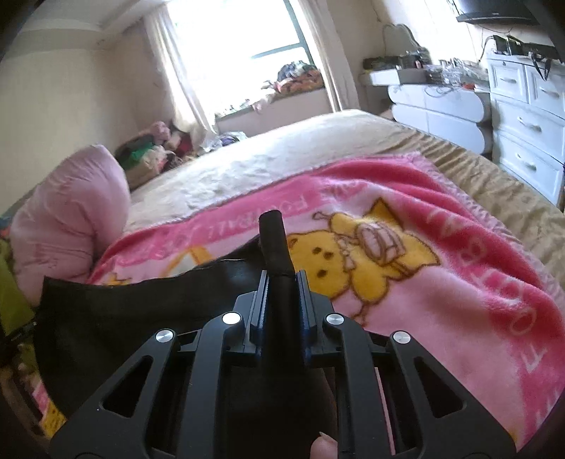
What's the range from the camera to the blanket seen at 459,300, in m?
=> Approximately 0.15 m.
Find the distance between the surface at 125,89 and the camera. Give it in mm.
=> Roughly 1909 mm from the viewpoint.
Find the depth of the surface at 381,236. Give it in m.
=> Approximately 0.28 m.
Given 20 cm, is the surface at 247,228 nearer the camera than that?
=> No
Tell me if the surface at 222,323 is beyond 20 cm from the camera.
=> No
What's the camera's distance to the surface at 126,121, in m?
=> 2.08 m.
